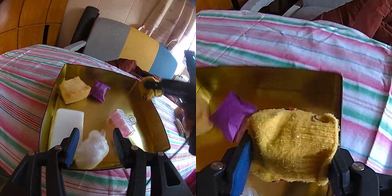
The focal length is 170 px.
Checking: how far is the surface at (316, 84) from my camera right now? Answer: 23.7 centimeters.
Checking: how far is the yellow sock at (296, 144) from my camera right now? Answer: 9.3 centimeters.
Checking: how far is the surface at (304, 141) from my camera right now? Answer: 9.4 centimeters.
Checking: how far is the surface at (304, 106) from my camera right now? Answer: 25.2 centimeters.
